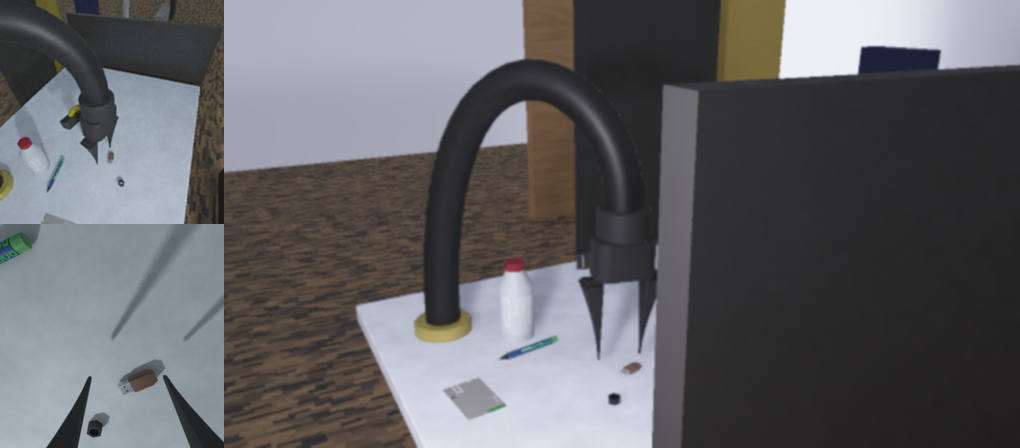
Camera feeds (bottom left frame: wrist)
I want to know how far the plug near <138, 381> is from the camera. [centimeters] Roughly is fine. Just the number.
14
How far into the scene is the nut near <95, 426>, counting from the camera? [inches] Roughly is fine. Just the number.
7
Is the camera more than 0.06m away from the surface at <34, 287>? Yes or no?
yes
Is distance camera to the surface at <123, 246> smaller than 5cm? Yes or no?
no
